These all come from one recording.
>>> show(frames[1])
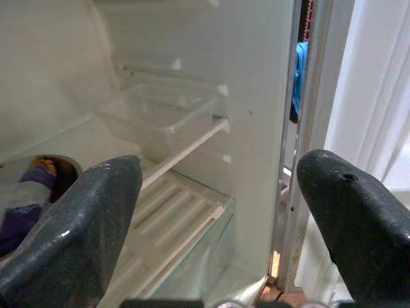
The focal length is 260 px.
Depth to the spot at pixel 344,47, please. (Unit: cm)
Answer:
26.2 centimeters
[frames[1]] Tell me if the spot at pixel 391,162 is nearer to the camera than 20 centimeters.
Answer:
No
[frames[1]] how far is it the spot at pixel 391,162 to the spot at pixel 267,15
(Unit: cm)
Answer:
23.4 centimeters
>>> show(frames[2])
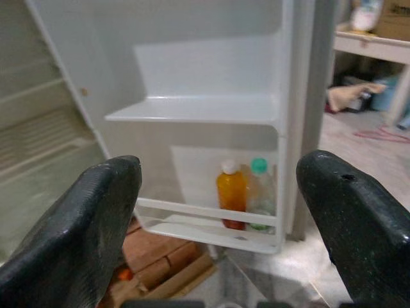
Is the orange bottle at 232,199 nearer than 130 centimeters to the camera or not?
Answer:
Yes
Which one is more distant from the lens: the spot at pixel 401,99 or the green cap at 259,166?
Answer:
The spot at pixel 401,99
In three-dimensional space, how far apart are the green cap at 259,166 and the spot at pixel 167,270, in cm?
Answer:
53.0 centimeters
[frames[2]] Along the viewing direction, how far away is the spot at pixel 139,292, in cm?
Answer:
82.6 centimeters
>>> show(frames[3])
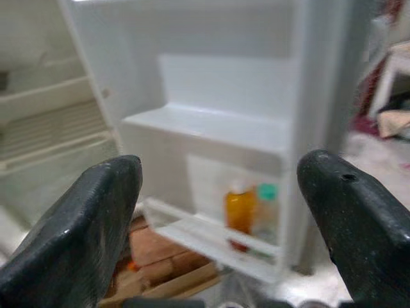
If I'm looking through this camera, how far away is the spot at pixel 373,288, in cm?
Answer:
6.4 centimeters
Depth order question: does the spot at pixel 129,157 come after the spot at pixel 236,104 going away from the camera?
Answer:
No
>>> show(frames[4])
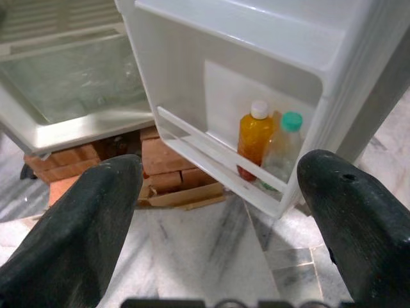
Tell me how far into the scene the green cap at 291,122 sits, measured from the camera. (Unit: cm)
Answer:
38.3 centimeters
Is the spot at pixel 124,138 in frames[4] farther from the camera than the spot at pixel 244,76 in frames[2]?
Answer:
Yes
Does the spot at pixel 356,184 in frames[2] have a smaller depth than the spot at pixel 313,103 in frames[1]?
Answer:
Yes
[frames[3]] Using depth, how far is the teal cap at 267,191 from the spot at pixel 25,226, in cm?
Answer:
74.2 centimeters
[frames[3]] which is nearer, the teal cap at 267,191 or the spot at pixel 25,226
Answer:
The teal cap at 267,191
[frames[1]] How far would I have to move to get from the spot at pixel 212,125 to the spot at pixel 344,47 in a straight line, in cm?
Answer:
20.8 centimeters
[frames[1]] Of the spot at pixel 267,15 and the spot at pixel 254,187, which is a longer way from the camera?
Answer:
The spot at pixel 254,187
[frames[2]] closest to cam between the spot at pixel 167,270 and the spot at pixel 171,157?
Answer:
The spot at pixel 171,157
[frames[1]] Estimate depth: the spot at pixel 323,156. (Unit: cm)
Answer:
9.1 centimeters
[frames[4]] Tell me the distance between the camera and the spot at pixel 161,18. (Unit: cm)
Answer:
41.8 centimeters
